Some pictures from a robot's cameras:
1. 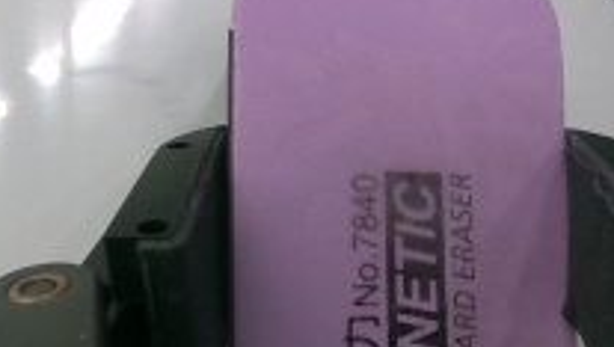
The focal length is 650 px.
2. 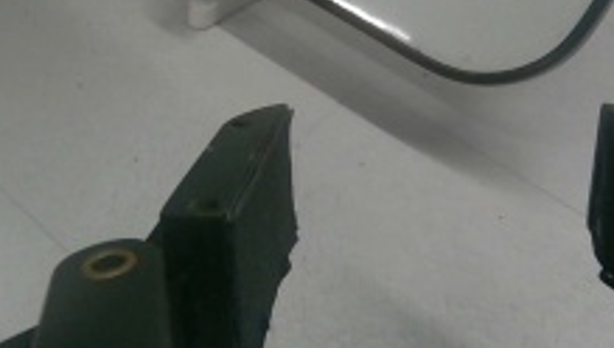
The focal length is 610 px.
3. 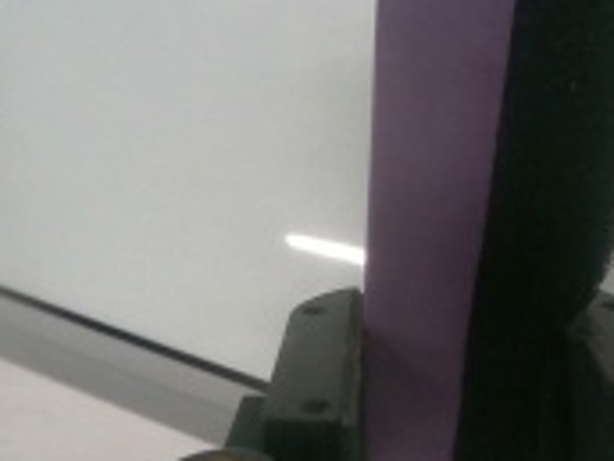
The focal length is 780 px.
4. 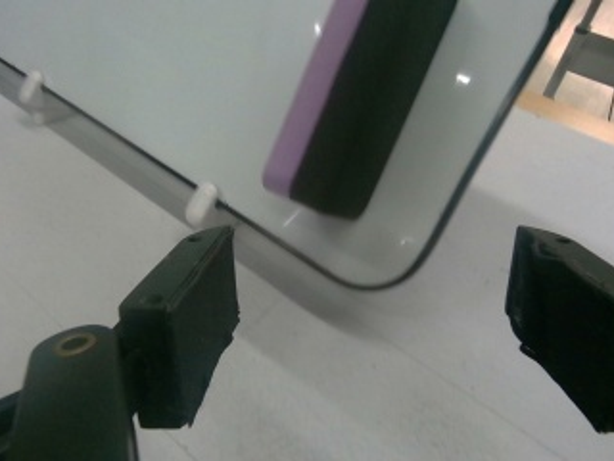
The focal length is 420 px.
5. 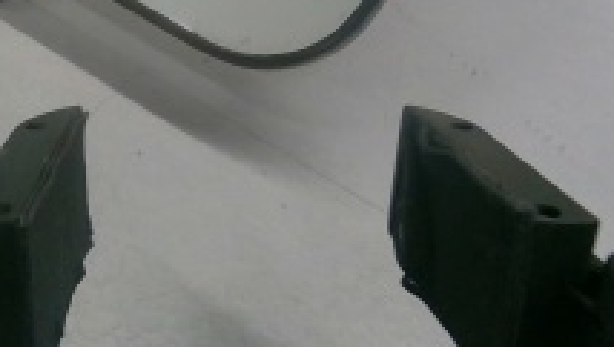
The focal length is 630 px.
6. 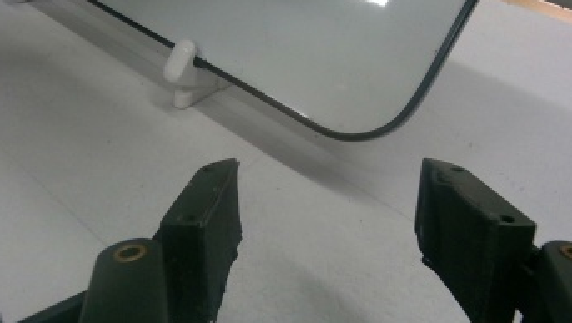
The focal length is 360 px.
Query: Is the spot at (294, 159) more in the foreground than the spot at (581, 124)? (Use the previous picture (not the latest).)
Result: Yep.
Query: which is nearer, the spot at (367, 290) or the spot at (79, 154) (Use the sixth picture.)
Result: The spot at (367, 290) is nearer.
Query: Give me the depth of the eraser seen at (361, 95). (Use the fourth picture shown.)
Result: Roughly 15.3cm.
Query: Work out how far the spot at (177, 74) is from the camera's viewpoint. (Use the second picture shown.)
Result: 19.2cm from the camera.
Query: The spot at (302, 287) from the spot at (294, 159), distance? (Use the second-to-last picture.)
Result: Close to 3.8cm.
